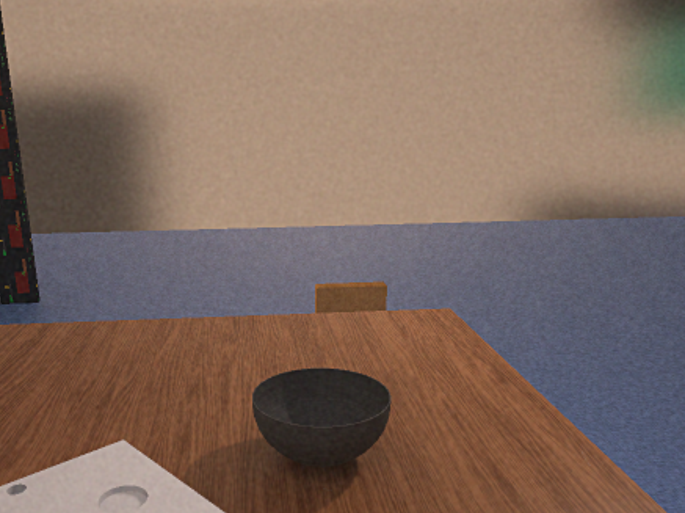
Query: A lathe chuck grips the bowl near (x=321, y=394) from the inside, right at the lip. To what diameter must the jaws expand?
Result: 9.4 cm.
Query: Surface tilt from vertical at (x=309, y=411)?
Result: 42 deg.
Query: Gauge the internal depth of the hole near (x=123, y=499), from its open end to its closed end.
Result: 0.4 cm.
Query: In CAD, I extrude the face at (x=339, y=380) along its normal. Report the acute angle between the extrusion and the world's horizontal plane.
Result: 7 deg.
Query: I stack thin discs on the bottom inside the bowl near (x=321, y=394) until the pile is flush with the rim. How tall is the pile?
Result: 4.3 cm.
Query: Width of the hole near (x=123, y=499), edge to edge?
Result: 2.9 cm.
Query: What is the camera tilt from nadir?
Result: 77 deg.
